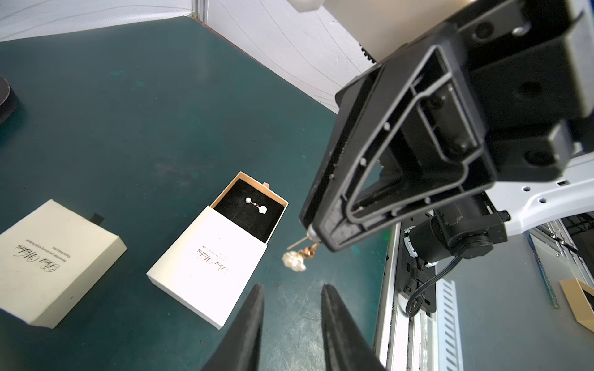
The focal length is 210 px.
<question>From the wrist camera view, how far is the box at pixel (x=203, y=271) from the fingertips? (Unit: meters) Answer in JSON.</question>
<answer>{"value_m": 0.162}</answer>
